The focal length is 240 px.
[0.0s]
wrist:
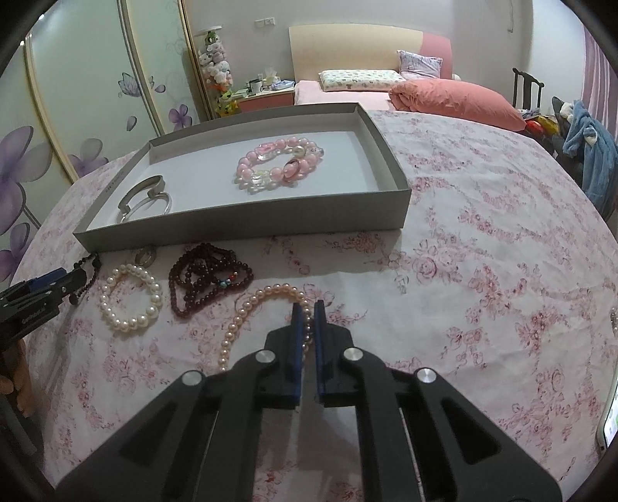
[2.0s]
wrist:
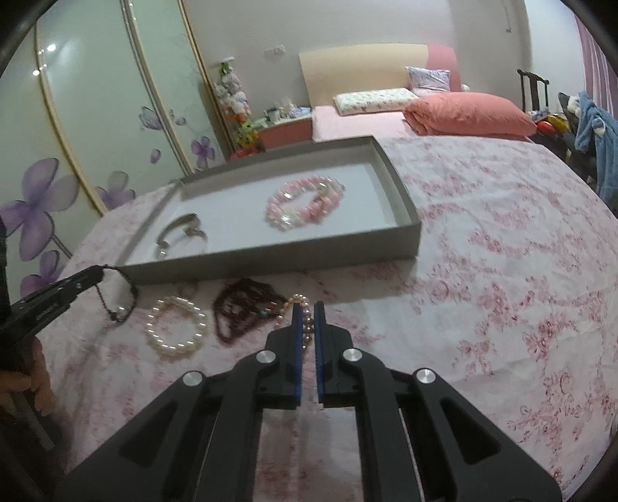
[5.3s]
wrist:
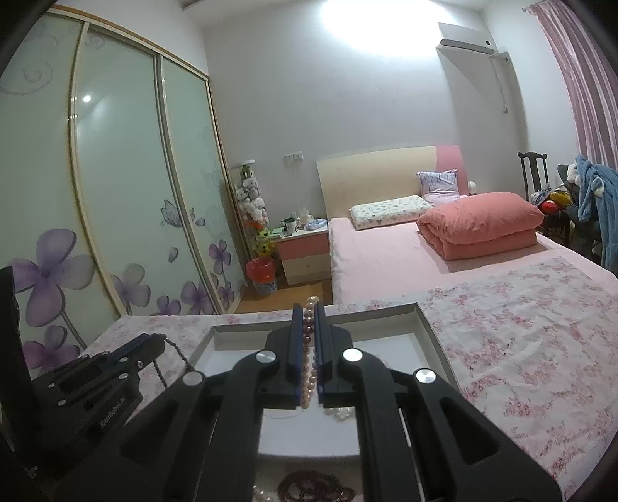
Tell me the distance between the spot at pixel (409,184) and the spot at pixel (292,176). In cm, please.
112.4
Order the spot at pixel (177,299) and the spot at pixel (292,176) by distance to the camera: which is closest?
spot at pixel (177,299)
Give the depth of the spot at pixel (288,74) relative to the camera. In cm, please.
186.7
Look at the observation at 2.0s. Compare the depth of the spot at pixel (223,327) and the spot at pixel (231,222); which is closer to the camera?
spot at pixel (223,327)
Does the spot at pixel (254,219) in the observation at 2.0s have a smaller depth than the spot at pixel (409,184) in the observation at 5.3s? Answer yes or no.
Yes
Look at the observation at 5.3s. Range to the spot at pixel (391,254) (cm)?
131.2
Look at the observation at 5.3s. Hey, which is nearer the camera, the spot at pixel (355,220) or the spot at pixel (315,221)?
spot at pixel (355,220)
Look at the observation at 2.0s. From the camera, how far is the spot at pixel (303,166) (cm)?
33.0
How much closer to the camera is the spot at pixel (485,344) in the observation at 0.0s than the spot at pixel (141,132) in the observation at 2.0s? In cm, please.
93.0
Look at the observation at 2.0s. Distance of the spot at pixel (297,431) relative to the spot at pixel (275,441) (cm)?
1.5
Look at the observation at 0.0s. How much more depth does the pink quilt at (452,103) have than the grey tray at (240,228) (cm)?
63.9
